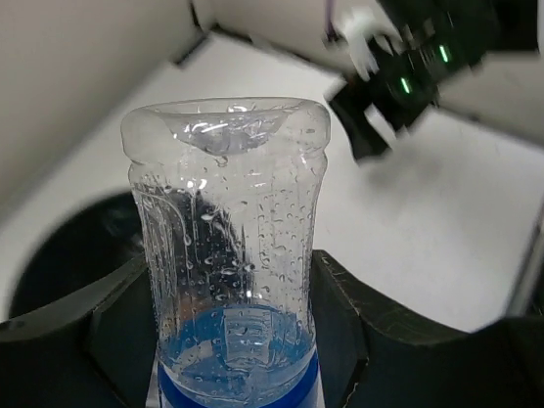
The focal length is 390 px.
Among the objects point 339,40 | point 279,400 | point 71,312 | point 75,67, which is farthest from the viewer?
point 75,67

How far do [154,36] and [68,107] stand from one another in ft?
0.76

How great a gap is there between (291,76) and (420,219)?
0.36m

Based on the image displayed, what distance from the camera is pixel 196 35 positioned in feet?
2.81

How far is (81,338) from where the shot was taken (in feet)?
0.24

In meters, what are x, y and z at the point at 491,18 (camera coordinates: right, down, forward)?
(0.176, -0.149, 0.318)

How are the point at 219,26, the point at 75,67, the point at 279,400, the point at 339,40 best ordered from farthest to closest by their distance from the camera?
the point at 219,26 → the point at 75,67 → the point at 339,40 → the point at 279,400

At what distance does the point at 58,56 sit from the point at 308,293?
2.158ft

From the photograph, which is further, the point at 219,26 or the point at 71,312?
the point at 219,26

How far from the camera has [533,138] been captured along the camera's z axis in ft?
2.16

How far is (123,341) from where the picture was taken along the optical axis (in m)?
0.10

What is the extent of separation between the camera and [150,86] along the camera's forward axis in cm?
75.4

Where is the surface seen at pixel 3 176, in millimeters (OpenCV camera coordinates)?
(-445, -46, 609)

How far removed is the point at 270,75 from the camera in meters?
0.75

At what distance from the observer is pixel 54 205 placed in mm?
621

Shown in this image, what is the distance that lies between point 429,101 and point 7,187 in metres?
0.66

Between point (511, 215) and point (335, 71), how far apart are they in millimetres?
443

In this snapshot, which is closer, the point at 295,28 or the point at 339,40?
the point at 339,40

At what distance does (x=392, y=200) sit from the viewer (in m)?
0.59

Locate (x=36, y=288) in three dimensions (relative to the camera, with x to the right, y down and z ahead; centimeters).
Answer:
(-18.9, 6.8, 29.5)

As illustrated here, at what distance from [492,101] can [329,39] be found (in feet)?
1.22

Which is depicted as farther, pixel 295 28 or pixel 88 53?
pixel 295 28

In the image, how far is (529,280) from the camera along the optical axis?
20.30 inches
